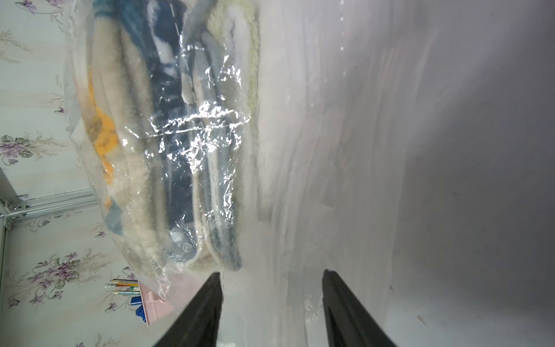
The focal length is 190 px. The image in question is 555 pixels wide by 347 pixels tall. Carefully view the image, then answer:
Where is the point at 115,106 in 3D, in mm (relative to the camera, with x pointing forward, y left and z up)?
(118, 97, 37)

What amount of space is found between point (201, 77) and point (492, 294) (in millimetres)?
175

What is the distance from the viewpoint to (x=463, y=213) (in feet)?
0.285

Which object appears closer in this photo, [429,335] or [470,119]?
[470,119]

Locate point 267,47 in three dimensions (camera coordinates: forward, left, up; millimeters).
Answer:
(99, 4, 59)

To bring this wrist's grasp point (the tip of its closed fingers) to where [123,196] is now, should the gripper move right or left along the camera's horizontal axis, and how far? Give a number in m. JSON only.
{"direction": "left", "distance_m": 0.103}

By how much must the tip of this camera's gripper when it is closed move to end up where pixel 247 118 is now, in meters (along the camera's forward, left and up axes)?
(0.024, 0.017, 0.081)

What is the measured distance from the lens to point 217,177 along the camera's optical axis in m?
0.143

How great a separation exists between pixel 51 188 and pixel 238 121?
798mm

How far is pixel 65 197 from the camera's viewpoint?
0.610m

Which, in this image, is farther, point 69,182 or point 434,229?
point 69,182

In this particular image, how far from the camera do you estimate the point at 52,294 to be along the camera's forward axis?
487 mm

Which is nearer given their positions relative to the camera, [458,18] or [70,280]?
[458,18]

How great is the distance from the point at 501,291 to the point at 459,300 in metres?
0.017

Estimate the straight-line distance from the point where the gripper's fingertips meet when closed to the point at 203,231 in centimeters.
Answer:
8.1

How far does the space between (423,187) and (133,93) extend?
6.67 inches

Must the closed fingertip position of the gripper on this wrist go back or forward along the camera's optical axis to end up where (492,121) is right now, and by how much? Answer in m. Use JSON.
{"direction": "back", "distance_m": 0.020}

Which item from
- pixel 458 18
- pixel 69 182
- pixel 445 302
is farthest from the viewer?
pixel 69 182

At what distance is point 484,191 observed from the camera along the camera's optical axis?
81mm

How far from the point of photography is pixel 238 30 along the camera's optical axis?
10.3 centimetres

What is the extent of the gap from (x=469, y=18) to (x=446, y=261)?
3.89 inches

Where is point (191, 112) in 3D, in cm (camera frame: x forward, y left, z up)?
(12.5, 5.4, 3.5)

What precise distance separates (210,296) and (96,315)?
66.4 cm

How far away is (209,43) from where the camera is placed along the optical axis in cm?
11.0

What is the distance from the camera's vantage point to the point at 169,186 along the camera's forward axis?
137 millimetres

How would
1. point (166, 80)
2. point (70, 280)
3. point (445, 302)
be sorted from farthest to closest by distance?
point (70, 280) → point (166, 80) → point (445, 302)

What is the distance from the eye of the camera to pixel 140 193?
0.133m
